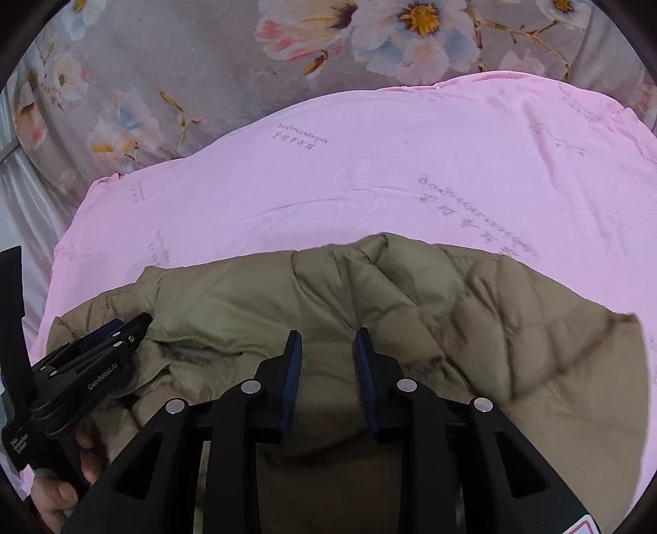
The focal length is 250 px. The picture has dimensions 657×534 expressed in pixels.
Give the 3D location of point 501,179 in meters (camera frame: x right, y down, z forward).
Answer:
(0.148, -0.083, 0.172)

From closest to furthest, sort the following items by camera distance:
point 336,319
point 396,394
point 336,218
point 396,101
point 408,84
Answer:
point 396,394 < point 336,319 < point 336,218 < point 396,101 < point 408,84

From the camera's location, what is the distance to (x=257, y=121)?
0.389 meters

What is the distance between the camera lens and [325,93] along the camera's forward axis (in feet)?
1.199

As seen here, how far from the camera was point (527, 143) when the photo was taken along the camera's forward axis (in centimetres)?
19.1

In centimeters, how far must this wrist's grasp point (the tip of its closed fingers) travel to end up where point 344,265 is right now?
4.2

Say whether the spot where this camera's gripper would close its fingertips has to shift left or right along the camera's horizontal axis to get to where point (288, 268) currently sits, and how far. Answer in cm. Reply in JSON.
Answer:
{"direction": "left", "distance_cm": 2.4}

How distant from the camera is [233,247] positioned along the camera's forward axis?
8.89 inches

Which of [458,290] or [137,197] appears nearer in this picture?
[458,290]

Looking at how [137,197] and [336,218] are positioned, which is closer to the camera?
[336,218]

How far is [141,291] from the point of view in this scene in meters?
0.186

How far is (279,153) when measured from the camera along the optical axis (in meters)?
0.288

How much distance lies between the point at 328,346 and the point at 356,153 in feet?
0.666

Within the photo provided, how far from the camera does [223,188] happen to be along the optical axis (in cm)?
29.4

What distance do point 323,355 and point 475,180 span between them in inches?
7.24

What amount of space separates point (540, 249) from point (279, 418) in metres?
0.179

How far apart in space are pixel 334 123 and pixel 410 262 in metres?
0.253

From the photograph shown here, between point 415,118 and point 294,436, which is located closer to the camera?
point 294,436

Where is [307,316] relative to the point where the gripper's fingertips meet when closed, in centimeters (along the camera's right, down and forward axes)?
(-1.3, -1.6, 0.1)

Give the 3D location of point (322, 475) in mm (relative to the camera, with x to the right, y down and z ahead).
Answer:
(-3, 84, 83)

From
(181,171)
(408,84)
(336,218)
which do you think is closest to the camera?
(336,218)

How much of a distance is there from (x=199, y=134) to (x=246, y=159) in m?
0.233

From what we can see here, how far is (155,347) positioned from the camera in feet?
0.484

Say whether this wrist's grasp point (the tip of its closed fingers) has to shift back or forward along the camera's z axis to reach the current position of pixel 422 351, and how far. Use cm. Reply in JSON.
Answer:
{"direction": "back", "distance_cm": 2.9}

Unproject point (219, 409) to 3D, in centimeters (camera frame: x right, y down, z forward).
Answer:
(-3.3, 4.0, 6.3)

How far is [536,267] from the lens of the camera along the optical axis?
123 mm

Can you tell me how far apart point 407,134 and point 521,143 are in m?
0.135
